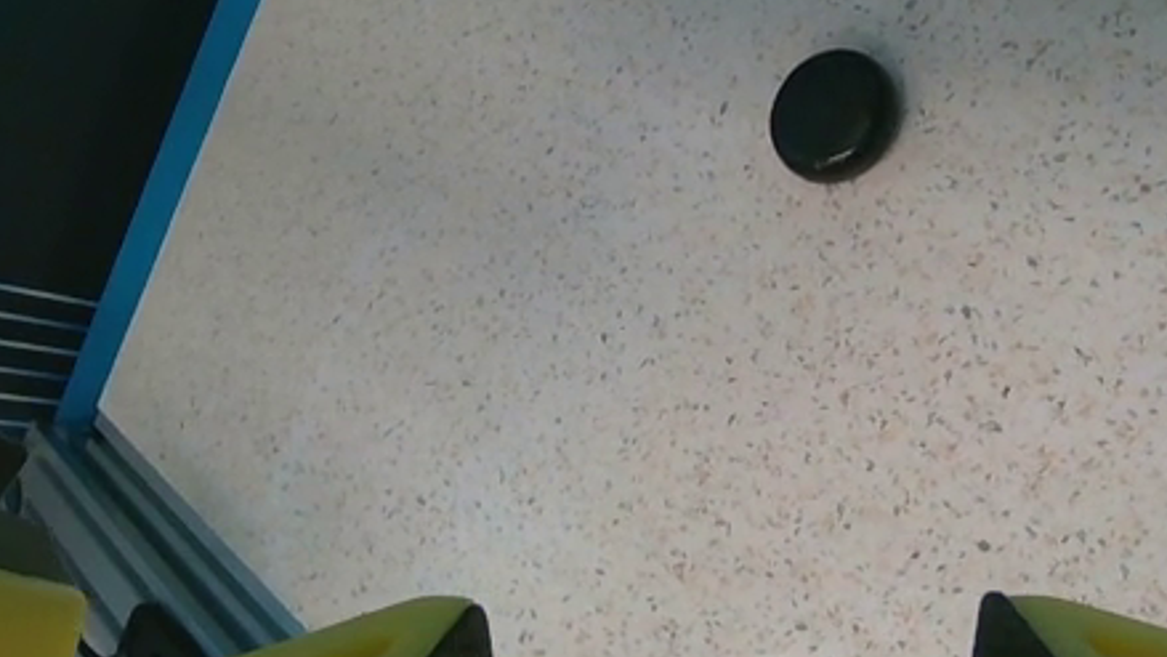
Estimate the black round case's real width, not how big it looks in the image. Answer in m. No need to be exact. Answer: Around 0.05 m, I'd say.
